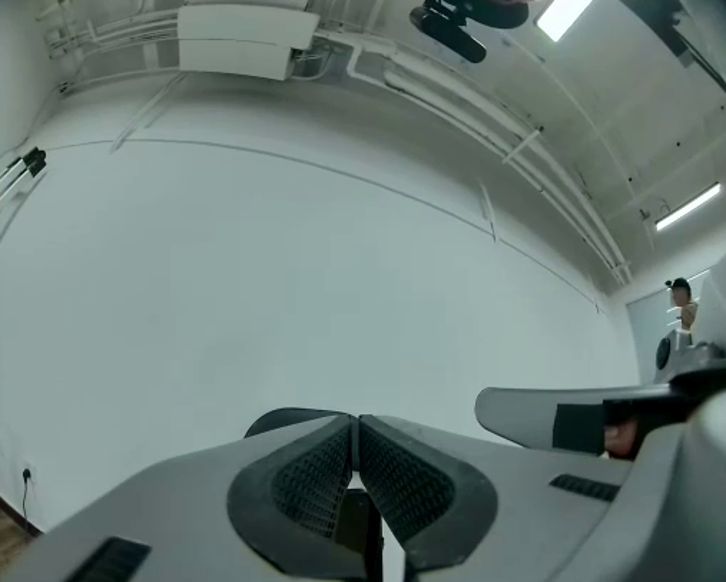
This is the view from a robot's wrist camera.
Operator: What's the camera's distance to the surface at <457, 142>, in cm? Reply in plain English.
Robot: The distance from the camera to the surface at <457, 142> is 189 centimeters.
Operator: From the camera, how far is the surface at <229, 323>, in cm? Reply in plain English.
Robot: The camera is separated from the surface at <229, 323> by 61 centimeters.
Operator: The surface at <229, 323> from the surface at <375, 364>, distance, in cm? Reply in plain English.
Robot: The actual distance between the surface at <229, 323> and the surface at <375, 364> is close to 51 centimeters.
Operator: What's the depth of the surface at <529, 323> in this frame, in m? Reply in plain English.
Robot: From where the picture was taken, the surface at <529, 323> is about 1.21 meters away.
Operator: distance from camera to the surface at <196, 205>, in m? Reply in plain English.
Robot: The estimated depth of the surface at <196, 205> from the camera is 0.72 meters.
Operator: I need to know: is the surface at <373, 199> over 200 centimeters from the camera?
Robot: No.
